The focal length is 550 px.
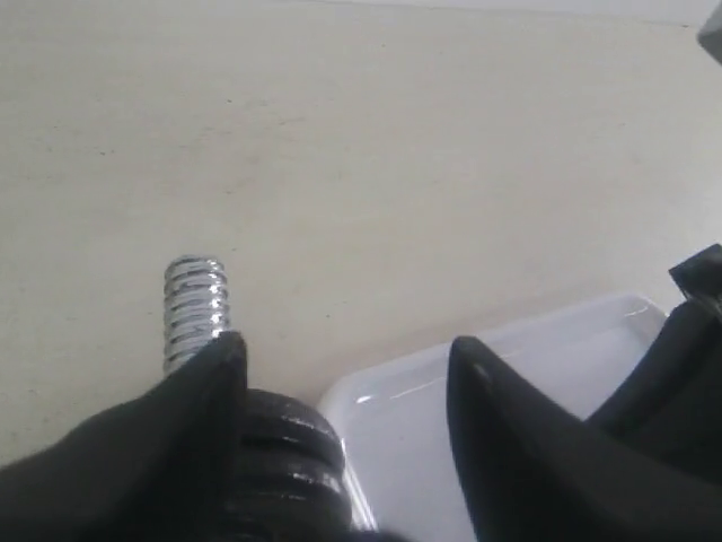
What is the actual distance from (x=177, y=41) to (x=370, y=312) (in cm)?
23.9

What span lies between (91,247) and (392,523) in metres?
0.188

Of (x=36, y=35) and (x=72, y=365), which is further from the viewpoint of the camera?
(x=36, y=35)

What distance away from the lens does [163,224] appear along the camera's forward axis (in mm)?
292

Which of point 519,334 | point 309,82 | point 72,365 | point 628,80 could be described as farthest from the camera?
point 628,80

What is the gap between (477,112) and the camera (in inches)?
17.67

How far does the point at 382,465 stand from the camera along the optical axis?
0.820 feet

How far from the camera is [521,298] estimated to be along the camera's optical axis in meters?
0.338

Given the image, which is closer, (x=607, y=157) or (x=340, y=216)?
(x=340, y=216)

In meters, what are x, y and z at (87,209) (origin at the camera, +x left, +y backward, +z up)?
(0.138, -0.285, 0.019)

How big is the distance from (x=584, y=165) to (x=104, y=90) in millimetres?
354

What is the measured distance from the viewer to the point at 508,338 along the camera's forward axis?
1.037 feet

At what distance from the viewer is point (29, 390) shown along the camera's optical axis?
22.6 centimetres

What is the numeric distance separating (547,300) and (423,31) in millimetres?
284

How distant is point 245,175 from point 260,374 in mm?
127

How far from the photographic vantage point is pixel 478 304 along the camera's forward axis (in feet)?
1.065

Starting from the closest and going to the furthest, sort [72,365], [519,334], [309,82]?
1. [72,365]
2. [519,334]
3. [309,82]

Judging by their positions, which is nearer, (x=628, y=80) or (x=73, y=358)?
(x=73, y=358)

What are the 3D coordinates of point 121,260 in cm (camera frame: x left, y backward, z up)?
(11.6, -27.2, -0.7)

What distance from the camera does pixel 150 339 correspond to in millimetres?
253

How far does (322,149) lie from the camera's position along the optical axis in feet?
1.201

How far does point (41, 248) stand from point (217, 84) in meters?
0.165

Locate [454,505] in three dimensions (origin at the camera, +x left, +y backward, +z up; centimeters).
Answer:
(-4.2, -24.9, -11.5)
